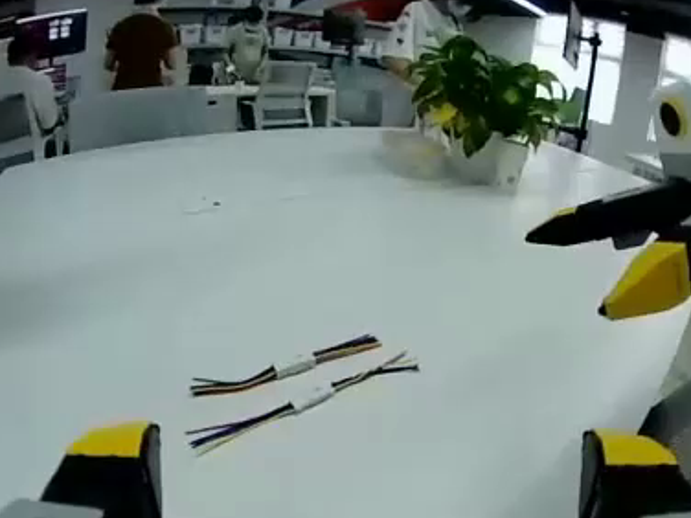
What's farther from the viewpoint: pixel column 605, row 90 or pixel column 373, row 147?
pixel column 605, row 90

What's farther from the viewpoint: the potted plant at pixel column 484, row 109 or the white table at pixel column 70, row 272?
potted plant

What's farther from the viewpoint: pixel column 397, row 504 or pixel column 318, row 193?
pixel column 318, row 193

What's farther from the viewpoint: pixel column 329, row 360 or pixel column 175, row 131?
pixel column 175, row 131

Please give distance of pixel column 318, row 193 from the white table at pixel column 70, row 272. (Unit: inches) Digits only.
16.6

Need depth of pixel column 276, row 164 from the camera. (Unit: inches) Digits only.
32.4

